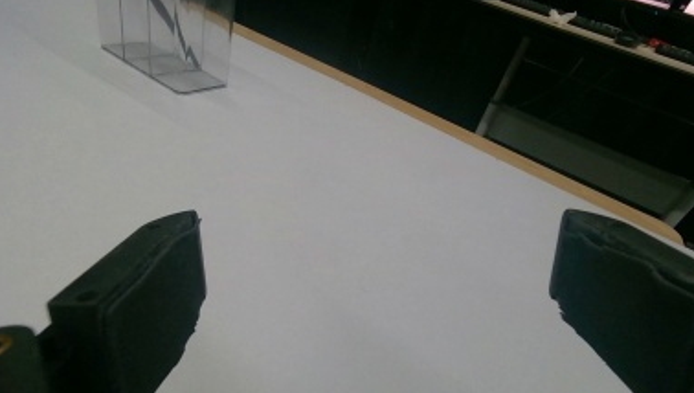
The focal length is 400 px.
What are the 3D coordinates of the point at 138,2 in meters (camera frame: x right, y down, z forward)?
(-0.179, -0.167, 0.340)

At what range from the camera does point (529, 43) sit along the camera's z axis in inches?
58.67

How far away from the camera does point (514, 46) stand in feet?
4.958

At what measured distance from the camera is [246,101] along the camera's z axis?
15.13 inches

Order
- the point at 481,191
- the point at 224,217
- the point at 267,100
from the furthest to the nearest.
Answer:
1. the point at 267,100
2. the point at 481,191
3. the point at 224,217

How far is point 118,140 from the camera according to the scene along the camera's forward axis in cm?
27.9

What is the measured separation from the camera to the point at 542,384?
7.95 inches

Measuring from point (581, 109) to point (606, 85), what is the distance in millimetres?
113

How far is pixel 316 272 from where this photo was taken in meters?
0.225

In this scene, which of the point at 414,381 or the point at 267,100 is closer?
the point at 414,381

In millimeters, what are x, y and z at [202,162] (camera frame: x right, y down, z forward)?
(-103, -24, 284)

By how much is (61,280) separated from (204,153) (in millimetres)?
137

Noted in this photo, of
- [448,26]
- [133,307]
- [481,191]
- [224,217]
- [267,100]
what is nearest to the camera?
[133,307]

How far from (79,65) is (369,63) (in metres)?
1.398

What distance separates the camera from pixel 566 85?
4.952 ft

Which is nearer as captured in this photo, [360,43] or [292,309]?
[292,309]

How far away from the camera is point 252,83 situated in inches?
16.71

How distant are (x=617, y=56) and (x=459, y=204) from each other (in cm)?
91.4

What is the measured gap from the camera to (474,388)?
19.0cm

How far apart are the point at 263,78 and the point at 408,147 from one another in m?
0.183

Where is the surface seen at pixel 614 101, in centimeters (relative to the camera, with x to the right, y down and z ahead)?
(96.8, -34.3, 145.6)

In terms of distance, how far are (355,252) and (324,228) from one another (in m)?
0.027
